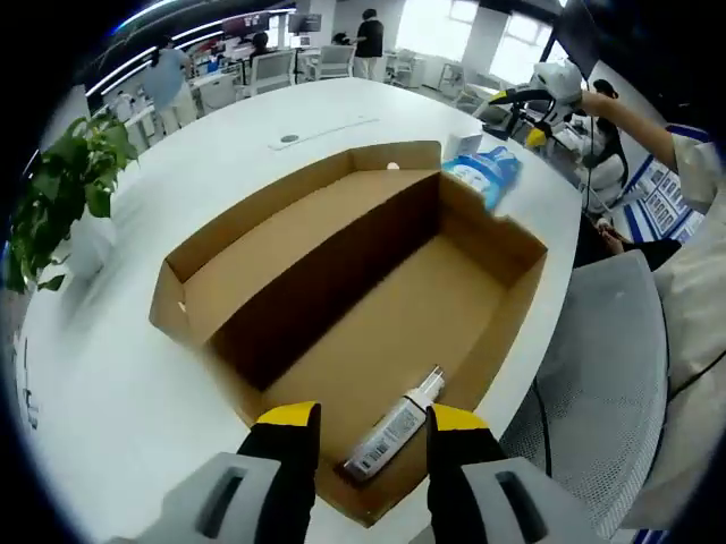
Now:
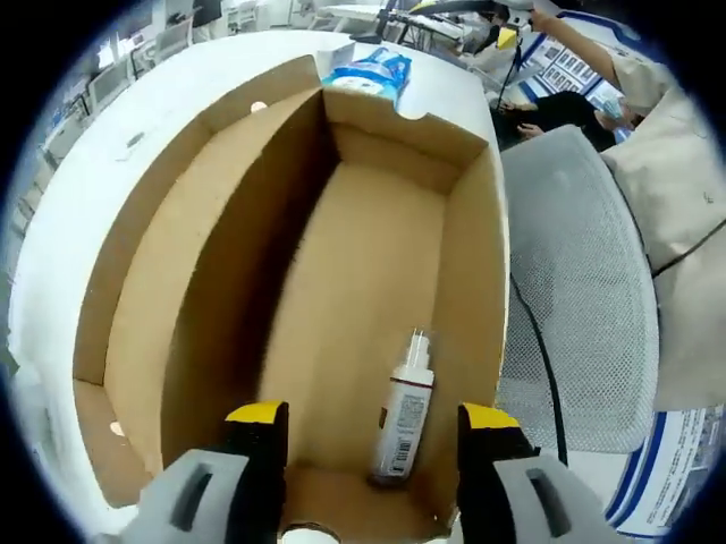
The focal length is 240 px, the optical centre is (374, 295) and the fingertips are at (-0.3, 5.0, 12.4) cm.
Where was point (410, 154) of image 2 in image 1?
[490, 246]
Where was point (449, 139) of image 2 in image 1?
[519, 242]
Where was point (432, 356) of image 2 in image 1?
[440, 394]
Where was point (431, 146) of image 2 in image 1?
[507, 244]
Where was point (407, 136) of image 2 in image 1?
[492, 231]
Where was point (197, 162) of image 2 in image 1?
[335, 186]
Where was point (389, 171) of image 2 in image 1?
[470, 256]
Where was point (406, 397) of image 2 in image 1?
[405, 411]
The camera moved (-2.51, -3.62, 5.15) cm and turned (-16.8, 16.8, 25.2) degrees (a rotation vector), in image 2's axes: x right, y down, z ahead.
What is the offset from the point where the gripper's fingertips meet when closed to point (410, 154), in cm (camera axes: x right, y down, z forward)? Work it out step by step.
Same point in image 1: (490, 246)
Lens distortion: too large to triangulate
Estimated depth: about 19.7 cm
Right of the camera: about 3.4 cm
Down from the camera: about -13.4 cm
Offset = (right, down, depth) - fingertips = (3.4, -13.4, 19.7) - (-0.3, 5.0, 12.4) = (3.7, -18.4, 7.3) cm
Between the fingers? no
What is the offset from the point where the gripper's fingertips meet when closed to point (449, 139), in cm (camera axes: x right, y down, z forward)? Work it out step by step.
Same point in image 1: (519, 242)
Lens distortion: too large to triangulate
Estimated depth: about 16.9 cm
Right of the camera: about 6.6 cm
Down from the camera: about -13.6 cm
Offset = (right, down, depth) - fingertips = (6.6, -13.6, 16.9) - (-0.3, 5.0, 12.4) = (6.9, -18.6, 4.5) cm
Between the fingers? no
